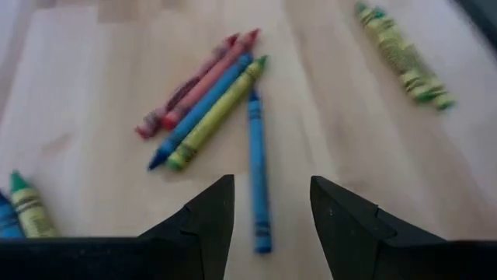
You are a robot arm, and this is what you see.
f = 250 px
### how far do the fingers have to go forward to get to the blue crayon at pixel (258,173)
1.9 centimetres

